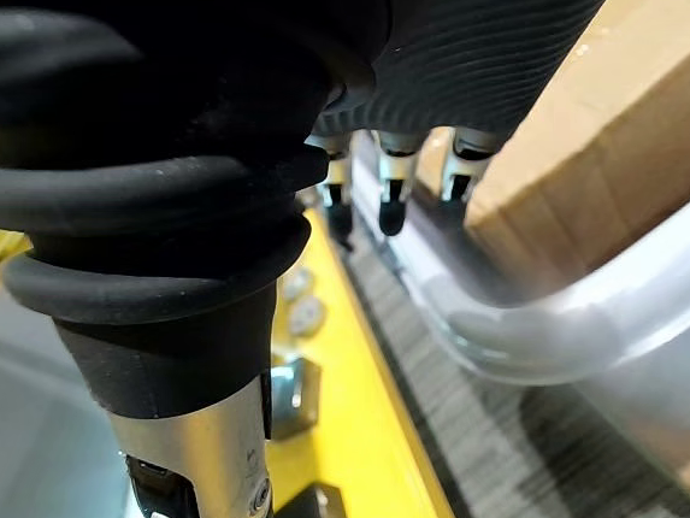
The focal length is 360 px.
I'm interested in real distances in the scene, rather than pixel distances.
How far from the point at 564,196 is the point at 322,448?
0.508 m

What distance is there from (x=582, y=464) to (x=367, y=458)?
0.286 metres

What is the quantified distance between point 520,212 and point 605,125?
4.6cm

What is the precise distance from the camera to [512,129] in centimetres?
10.3

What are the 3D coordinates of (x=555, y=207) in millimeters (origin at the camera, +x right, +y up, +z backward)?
(98, 24, -171)

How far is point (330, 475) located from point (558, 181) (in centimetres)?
49.7

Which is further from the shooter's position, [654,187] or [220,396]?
[654,187]

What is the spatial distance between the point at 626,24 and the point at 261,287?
20.1 cm

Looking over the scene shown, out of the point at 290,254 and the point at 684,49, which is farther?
the point at 684,49

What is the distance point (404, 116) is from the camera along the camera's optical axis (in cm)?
9.2

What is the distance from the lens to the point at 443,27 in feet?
0.226

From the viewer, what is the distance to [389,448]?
50.2 centimetres

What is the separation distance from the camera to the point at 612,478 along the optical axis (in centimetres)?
45.1

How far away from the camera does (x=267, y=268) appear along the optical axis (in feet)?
0.208

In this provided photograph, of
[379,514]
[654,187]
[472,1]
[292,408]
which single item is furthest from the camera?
[292,408]

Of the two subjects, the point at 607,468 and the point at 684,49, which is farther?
the point at 607,468

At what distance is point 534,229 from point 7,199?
18.6cm

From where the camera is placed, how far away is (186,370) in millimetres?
64

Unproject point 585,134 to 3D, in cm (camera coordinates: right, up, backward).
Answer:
(10.2, 5.3, -15.7)

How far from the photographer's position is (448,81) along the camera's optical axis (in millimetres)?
82

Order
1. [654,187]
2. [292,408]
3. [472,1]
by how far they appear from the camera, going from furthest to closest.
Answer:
[292,408] → [654,187] → [472,1]

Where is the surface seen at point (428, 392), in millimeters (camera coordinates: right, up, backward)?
(161, -256, -695)

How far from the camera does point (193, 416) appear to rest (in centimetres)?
6.9
